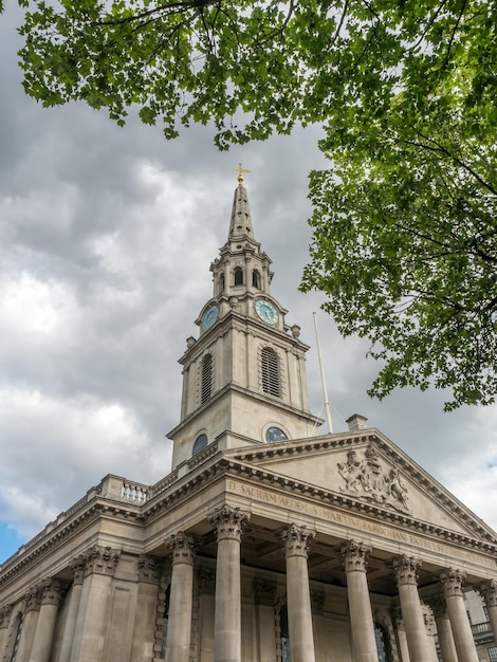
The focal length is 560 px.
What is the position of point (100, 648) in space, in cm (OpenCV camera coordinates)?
(-609, 1313, 2311)

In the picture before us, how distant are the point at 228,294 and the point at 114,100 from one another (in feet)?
106

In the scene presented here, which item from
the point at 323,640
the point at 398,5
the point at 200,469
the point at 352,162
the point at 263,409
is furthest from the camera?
the point at 263,409

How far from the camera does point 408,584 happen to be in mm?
26312

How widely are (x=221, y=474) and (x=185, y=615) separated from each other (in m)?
5.57

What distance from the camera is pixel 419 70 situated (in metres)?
11.6

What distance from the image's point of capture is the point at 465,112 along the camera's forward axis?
12555 mm

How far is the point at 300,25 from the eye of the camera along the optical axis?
11.1m

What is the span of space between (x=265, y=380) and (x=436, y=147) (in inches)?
1034

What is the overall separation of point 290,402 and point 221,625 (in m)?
20.1

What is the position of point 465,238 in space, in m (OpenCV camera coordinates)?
(5.34, -2.27, 13.75)

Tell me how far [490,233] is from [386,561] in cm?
1990

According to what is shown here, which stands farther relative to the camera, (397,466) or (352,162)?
(397,466)

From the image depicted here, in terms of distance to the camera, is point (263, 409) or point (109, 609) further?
point (263, 409)

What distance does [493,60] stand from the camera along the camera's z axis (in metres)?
10.9

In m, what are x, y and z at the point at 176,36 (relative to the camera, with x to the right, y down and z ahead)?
(-1.52, -6.19, 11.77)

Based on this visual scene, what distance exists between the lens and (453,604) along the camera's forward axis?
27.8 m

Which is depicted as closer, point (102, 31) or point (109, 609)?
point (102, 31)

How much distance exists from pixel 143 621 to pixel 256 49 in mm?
23384

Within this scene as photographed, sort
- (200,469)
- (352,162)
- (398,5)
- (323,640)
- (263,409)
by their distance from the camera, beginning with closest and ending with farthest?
(398,5) → (352,162) → (200,469) → (323,640) → (263,409)

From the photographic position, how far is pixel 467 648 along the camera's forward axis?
84.9ft

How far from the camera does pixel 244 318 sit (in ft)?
133

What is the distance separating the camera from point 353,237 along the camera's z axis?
15953mm
